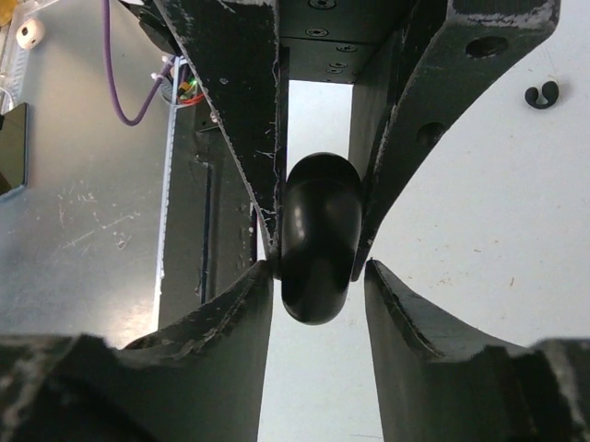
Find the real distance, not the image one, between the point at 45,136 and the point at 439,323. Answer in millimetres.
716 millimetres
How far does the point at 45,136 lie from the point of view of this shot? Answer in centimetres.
64.2 centimetres
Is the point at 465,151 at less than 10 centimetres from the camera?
no
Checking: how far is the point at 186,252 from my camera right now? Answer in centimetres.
46.3 centimetres
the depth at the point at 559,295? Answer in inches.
11.8 inches
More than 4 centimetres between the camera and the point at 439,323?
yes
